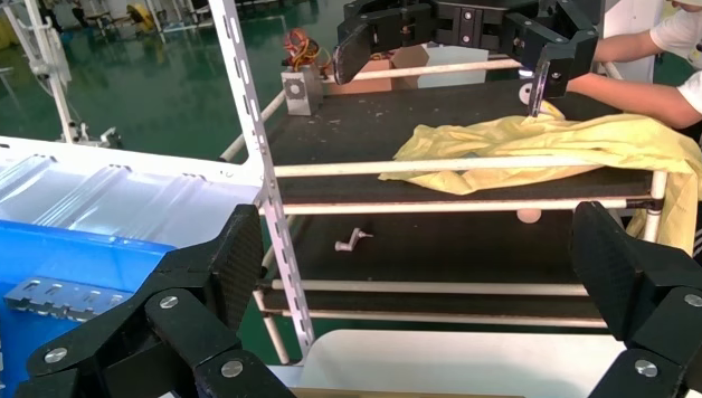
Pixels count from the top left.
- viewer distance to the surface at column 149, row 266: 48 cm
- nearer to lens (the surface at column 634, row 308 / the surface at column 155, row 188): the surface at column 634, row 308
- distance from the surface at column 552, row 315 to the yellow cloth located at column 548, row 150: 46 cm
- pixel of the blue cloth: not in this picture
